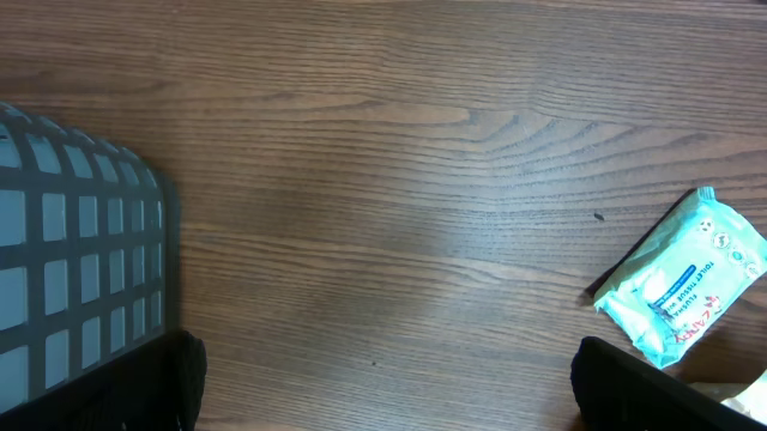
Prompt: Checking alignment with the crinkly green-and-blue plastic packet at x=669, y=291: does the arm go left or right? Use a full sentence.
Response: The side of the gripper that the crinkly green-and-blue plastic packet at x=669, y=291 is on is the right.

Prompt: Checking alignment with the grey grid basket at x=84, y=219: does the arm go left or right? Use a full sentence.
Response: The side of the gripper that the grey grid basket at x=84, y=219 is on is the left.

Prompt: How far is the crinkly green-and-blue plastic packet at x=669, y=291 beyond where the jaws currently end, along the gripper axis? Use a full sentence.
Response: Along the gripper's pointing direction, the crinkly green-and-blue plastic packet at x=669, y=291 lies ahead of the fingertips by 15.9 cm.

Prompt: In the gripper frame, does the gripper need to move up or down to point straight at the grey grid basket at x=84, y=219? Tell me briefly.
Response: Move down.

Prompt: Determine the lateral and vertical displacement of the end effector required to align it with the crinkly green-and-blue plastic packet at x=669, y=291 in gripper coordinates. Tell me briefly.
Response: Shift 20.9 cm right and 10.2 cm down.

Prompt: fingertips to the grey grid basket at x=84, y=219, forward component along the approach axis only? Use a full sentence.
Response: The forward distance from the fingertips along the approach axis to the grey grid basket at x=84, y=219 is 11.4 cm.

